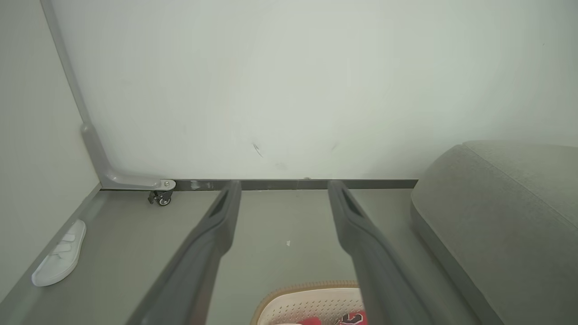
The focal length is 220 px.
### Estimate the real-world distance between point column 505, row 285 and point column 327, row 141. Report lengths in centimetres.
53.7

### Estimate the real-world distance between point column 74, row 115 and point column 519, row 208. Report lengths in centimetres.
99.5

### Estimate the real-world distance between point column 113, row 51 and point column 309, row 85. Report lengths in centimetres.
48.4

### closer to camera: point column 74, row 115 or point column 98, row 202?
point column 74, row 115

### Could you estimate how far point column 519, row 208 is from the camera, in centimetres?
40.3

